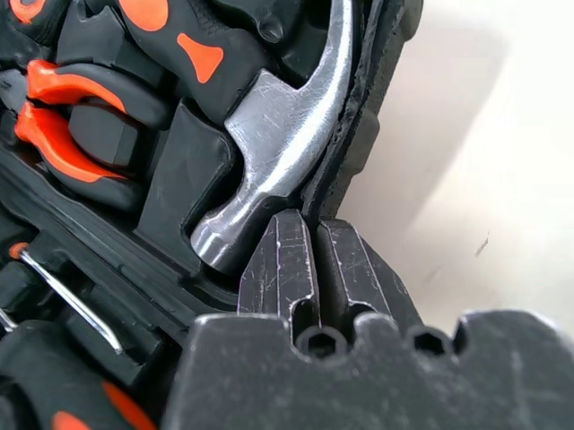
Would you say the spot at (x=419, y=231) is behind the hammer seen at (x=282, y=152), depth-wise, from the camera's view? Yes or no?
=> yes
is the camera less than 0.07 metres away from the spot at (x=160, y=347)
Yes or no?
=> no
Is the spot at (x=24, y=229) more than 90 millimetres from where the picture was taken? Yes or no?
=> yes
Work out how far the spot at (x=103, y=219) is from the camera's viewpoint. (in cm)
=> 14.3 centimetres
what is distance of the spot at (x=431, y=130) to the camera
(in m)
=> 0.142 metres
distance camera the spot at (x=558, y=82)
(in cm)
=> 13.3 centimetres
